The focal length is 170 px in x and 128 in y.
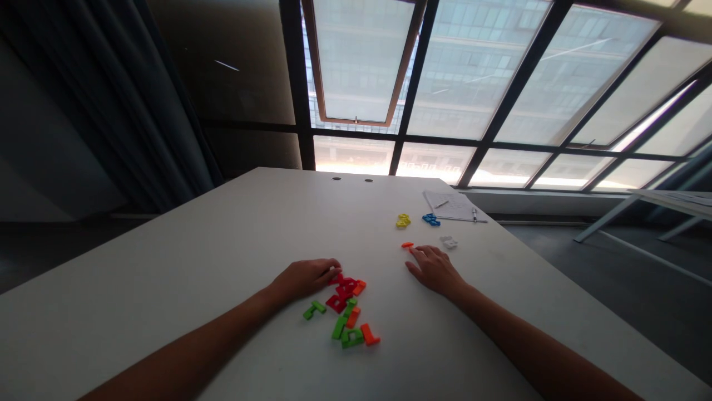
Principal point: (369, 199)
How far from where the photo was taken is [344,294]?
364 millimetres

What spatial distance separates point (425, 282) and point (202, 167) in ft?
6.608

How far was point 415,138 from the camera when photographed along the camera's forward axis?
151.7 cm

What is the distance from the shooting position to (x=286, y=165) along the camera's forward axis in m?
1.638

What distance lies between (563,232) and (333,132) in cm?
284.0

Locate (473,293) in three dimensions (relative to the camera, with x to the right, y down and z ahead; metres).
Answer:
(0.212, 0.254, 0.356)

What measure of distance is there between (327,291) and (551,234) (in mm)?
2665

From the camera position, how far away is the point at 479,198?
177.5cm

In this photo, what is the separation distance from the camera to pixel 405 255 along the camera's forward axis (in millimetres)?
488

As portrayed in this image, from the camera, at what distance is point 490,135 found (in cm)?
160.9

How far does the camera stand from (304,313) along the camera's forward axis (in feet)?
1.065

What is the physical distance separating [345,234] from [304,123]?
137.0 centimetres

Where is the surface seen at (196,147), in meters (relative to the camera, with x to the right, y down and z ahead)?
(-1.365, -0.549, 1.360)

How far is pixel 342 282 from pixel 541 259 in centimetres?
58.7

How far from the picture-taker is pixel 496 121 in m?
1.523

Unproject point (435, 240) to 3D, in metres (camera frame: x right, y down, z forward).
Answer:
(0.215, 0.176, 0.568)

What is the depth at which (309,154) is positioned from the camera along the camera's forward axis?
1.570m
